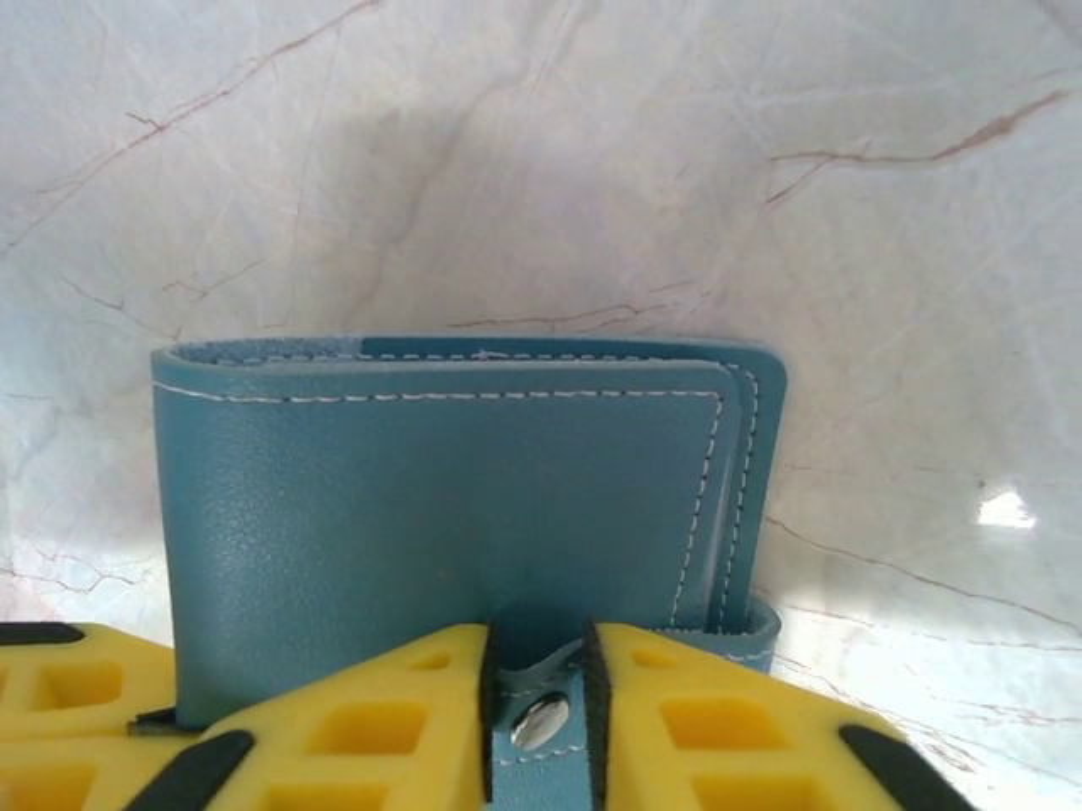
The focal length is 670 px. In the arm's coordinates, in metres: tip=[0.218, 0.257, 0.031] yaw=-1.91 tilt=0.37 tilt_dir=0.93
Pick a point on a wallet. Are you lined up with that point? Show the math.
Wallet: at (369, 494)
Going straight down, the gripper lands at: (543, 658)
Offset right in the picture ~ -0.018 m
Offset up in the picture ~ 0.029 m
Picture right, in the arm's axes = (cos(yaw), sin(yaw)) = (cos(-1.91), sin(-1.91)) = (-0.333, -0.943)
Picture up, in the arm's axes = (-sin(yaw), cos(yaw)) = (0.943, -0.333)
Move = offset right * picture right + offset up * picture up = -0.018 * (-0.333, -0.943) + 0.029 * (0.943, -0.333) = (0.033, 0.007) m
Target = tip + move = (0.218, 0.257) + (0.033, 0.007) = (0.251, 0.264) m
Length of the move = sqrt(0.033**2 + 0.007**2) = 0.034 m
Lined up (within 0.02 m)? 0.034 >= 0.02, so no
